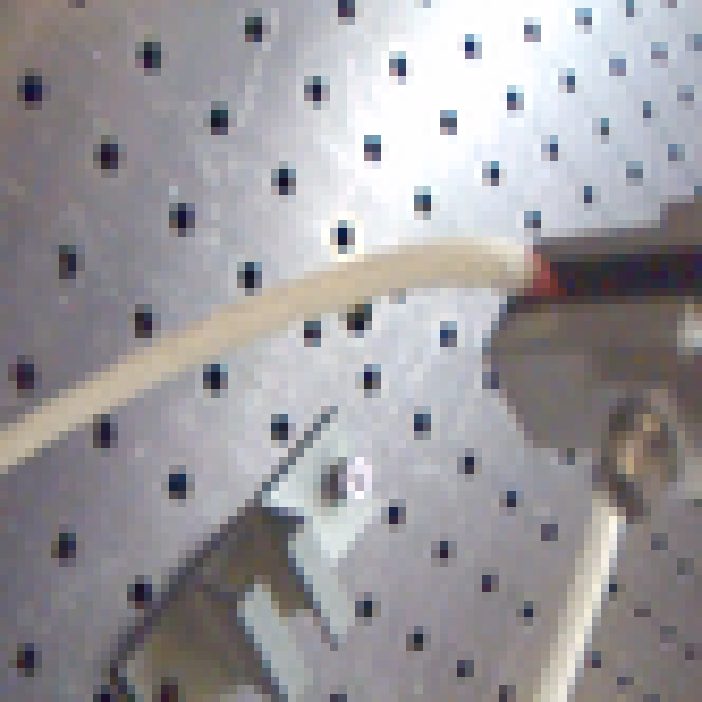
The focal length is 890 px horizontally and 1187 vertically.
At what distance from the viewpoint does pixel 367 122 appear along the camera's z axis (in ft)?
0.924

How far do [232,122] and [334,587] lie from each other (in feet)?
0.339

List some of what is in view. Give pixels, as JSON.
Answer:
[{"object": "cable", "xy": [173, 359]}]

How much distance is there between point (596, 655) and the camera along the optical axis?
0.360 meters

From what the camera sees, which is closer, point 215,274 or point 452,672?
point 215,274

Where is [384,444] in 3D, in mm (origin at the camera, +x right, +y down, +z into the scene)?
(11, 23, 288)

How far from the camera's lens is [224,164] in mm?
251

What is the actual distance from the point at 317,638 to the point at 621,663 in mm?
164

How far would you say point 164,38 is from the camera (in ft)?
0.783

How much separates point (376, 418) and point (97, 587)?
10.0 centimetres

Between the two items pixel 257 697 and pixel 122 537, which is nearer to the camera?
pixel 122 537

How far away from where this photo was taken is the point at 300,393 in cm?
26.8

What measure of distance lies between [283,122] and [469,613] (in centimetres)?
14.6

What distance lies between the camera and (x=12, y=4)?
0.695 ft

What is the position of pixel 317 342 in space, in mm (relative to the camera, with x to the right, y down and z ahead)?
(-10, -2, 273)

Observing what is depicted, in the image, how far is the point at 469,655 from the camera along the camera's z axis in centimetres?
31.2

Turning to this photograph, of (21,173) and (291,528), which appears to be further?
(291,528)

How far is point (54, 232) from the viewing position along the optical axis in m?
0.221
